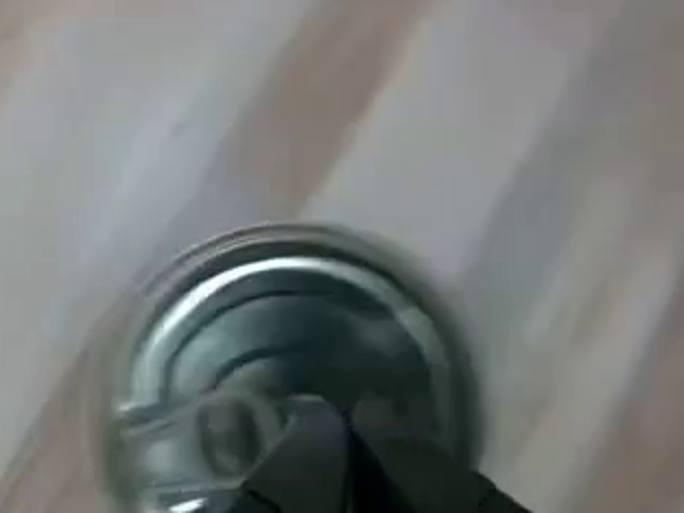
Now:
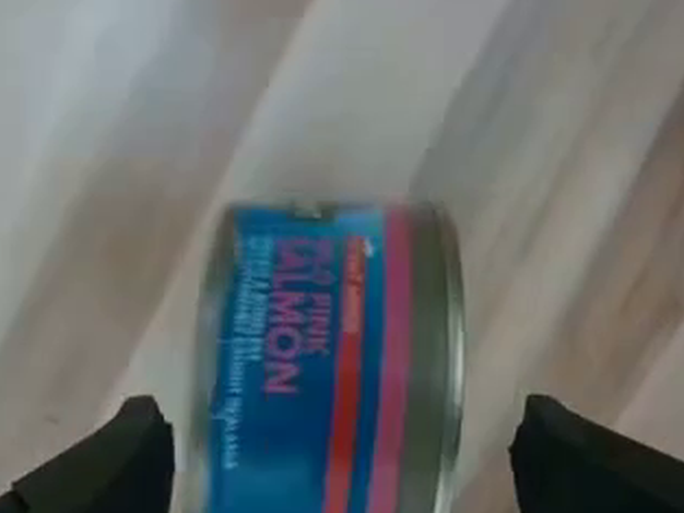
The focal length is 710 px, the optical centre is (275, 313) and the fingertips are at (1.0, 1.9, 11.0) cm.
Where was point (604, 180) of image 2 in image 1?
[649, 281]
